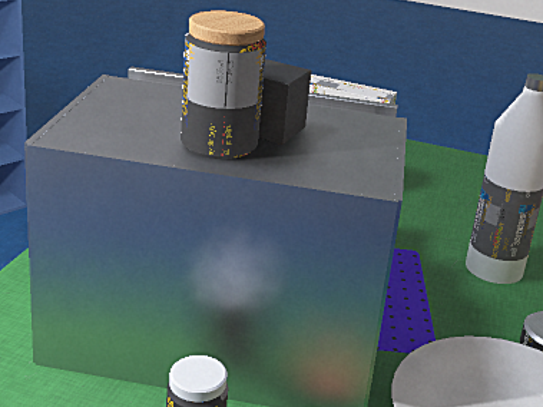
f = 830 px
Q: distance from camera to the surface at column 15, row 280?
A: The camera is 1138 millimeters from the surface at column 15, row 280.
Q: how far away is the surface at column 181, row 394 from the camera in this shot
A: The surface at column 181, row 394 sits about 825 millimeters away.
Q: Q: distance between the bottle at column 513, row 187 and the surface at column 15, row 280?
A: I'd say 701 millimeters.
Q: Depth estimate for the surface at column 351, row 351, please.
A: The depth is 905 millimeters.
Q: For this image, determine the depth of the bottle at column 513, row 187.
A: Maybe 1159 millimeters.
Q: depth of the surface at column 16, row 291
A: Somewhere near 1115 millimeters.
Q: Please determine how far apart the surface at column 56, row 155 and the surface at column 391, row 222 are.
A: 350 millimeters or so.
